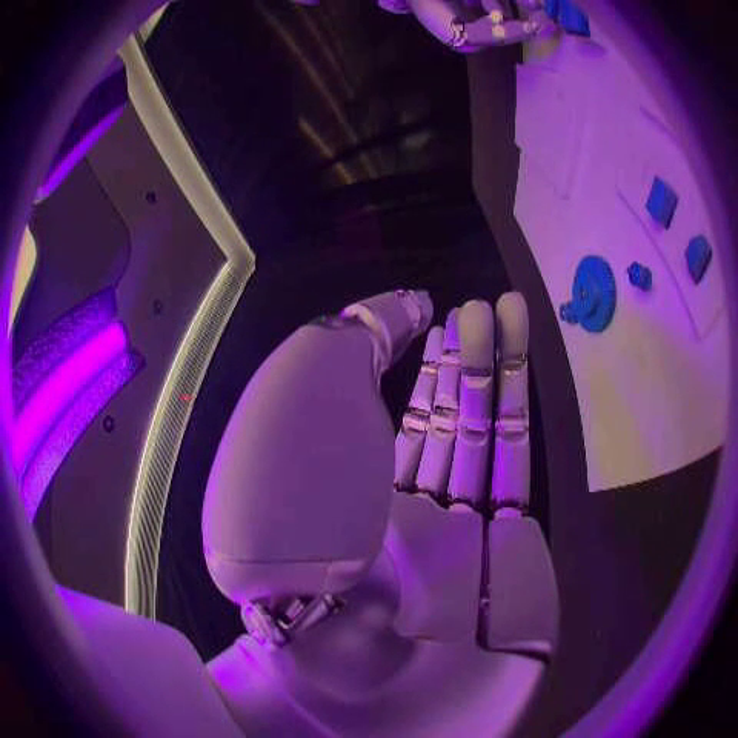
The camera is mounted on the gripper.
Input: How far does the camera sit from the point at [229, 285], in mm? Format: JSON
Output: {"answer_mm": 1163}
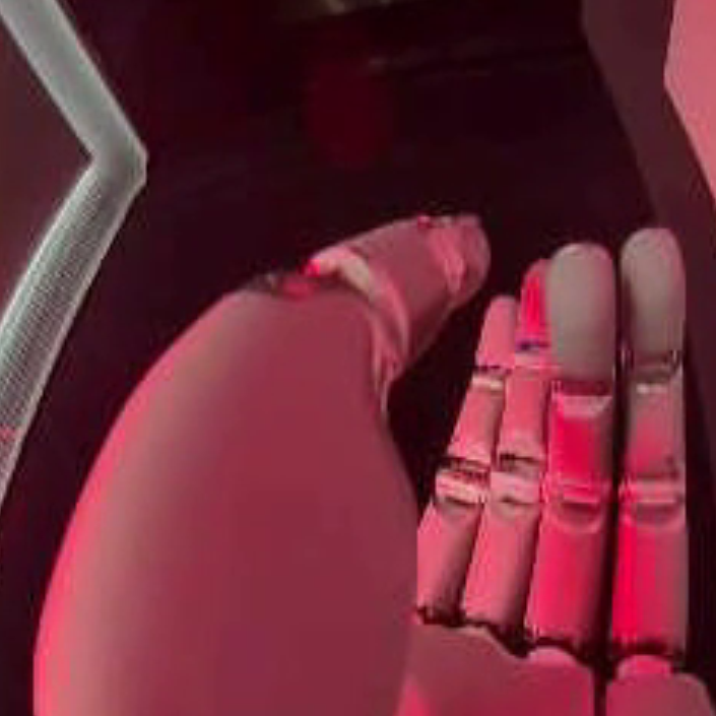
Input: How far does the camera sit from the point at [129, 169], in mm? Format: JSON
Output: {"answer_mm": 1313}
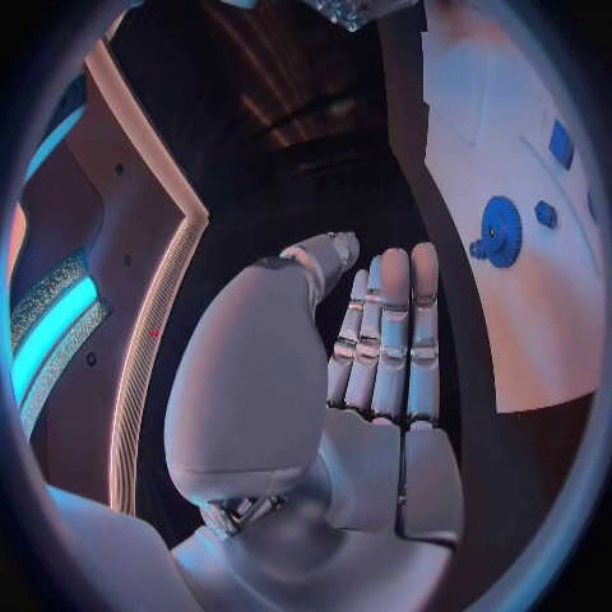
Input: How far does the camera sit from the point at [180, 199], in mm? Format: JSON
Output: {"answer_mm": 1083}
